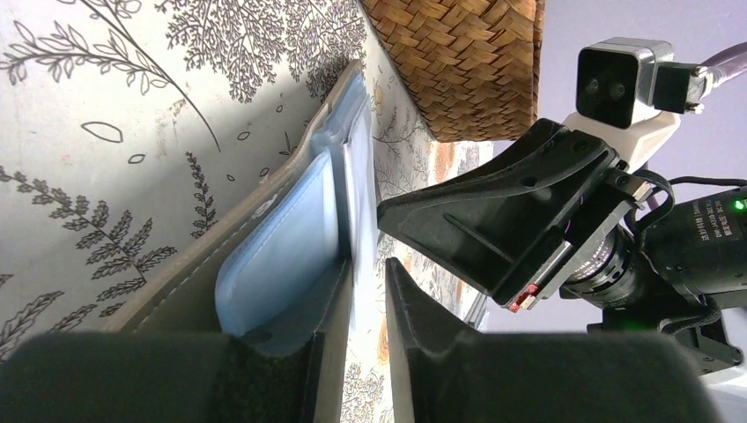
What's the distance from the claw tips to the wicker basket @ (462, 44)? (in cm) Number only.
Answer:
12.5
